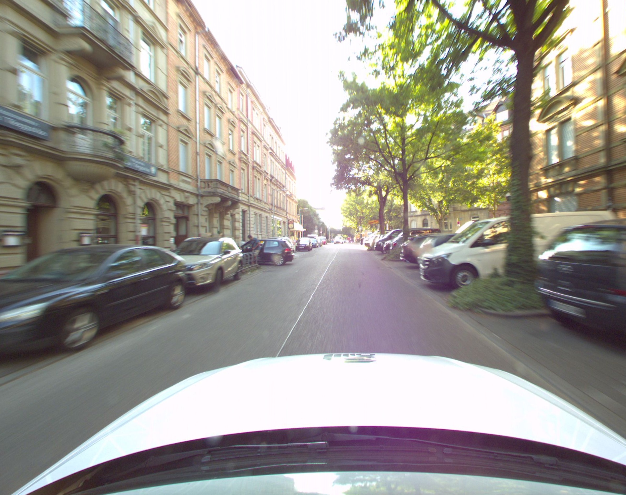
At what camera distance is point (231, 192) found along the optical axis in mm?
23517

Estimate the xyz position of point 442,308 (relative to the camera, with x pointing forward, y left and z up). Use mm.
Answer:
(6417, -2700, -1244)

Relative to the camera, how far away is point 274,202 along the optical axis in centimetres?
4238

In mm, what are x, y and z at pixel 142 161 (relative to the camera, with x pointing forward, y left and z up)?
(15437, 7756, 3933)

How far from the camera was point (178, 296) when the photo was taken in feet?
25.7

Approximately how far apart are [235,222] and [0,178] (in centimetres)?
1831

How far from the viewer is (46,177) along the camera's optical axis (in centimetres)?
1087

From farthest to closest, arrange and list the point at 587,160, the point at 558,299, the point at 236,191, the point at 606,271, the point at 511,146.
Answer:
the point at 236,191 → the point at 587,160 → the point at 511,146 → the point at 558,299 → the point at 606,271

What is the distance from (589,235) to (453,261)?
404 centimetres

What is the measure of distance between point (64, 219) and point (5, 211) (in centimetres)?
194

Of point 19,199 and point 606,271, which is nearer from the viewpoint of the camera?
point 606,271

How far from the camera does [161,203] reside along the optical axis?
17.0 m

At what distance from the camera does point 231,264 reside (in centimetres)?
1134

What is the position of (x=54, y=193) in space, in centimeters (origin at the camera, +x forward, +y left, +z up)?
(1149, 853, 180)

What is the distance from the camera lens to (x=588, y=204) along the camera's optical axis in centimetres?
1257

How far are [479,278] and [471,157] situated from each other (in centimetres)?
1238

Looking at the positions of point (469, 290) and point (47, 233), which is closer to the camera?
point (469, 290)

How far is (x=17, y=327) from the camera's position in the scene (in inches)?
178

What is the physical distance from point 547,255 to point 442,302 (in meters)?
2.70

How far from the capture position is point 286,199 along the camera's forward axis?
5066 cm

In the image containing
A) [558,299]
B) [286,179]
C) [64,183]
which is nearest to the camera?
[558,299]

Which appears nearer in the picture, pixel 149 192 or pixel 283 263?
pixel 149 192

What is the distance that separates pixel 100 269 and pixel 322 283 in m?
5.97
